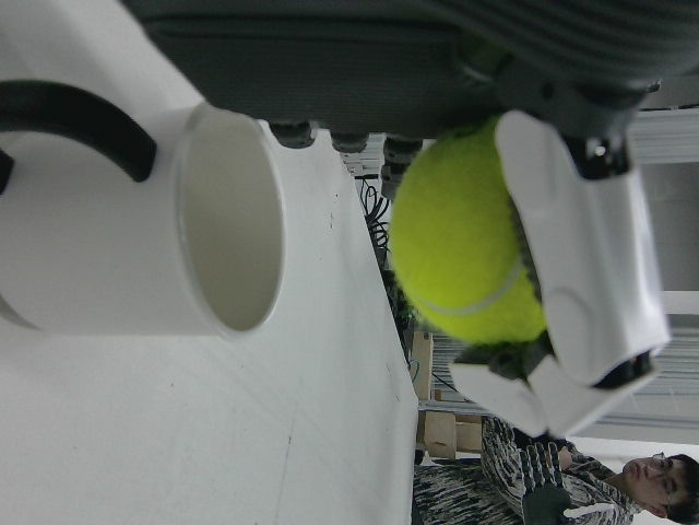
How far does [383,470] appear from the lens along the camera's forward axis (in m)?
0.918

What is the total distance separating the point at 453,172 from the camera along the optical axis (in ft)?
0.373

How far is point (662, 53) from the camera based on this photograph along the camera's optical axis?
6.2cm

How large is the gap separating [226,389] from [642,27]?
0.366 m

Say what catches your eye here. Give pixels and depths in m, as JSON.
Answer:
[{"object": "ball", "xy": [465, 246], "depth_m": 0.120}]

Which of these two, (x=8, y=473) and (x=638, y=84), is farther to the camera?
(x=8, y=473)

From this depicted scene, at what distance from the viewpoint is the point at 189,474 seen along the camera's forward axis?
1.082ft

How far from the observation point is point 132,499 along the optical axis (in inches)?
10.69

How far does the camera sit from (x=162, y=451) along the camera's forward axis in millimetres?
300

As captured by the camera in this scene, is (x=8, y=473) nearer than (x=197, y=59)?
No

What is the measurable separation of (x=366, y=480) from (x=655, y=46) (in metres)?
0.860

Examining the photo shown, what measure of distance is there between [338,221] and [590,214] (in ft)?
1.885

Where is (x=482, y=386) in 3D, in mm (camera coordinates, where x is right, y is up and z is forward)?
(36, -34, 138)

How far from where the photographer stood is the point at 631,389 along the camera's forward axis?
0.108 metres

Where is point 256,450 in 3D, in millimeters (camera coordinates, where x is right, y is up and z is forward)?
(-82, -161, 433)

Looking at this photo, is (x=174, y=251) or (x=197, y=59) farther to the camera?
(x=174, y=251)

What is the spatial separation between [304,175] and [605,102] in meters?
0.473

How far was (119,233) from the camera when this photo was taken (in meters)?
0.147
